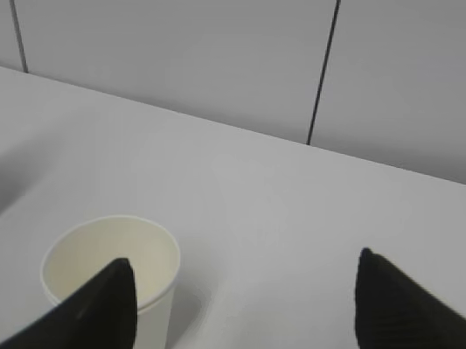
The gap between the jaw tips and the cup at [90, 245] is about 16.6 centimetres.
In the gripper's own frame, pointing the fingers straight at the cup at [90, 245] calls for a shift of 9.1 centimetres left and 6.1 centimetres down.
